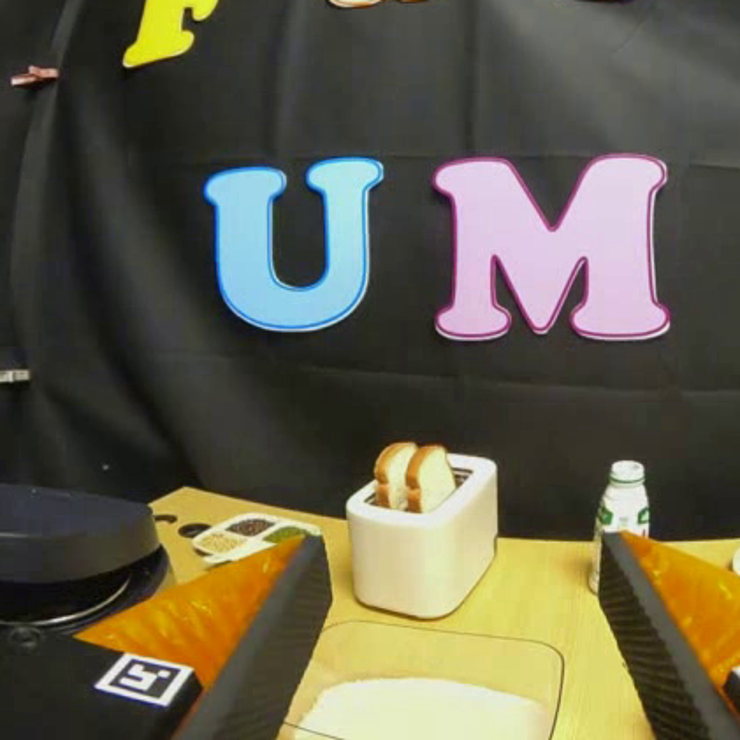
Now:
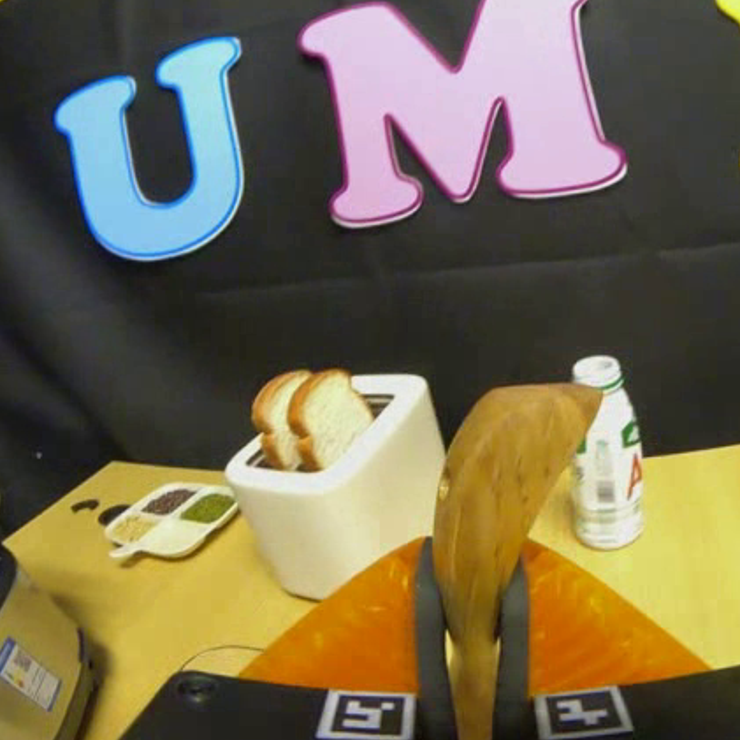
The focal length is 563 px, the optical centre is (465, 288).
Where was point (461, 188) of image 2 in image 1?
[541, 323]
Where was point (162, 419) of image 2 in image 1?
[244, 460]
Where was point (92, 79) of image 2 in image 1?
[246, 164]
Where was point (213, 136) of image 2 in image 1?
[348, 241]
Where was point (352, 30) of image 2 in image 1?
[477, 179]
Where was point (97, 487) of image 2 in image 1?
[174, 505]
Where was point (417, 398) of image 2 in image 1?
[489, 476]
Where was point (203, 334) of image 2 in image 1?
[300, 398]
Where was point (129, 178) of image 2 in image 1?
[266, 258]
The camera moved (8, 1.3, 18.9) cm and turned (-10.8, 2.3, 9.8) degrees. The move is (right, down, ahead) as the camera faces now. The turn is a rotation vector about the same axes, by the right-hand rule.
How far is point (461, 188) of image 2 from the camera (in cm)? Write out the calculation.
Same point in image 1: (541, 323)
Lens distortion: too large to triangulate
Depth ≈ 65.1 cm
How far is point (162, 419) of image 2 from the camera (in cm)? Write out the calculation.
Same point in image 1: (244, 460)
Lens distortion: too large to triangulate
Depth ≈ 74.1 cm
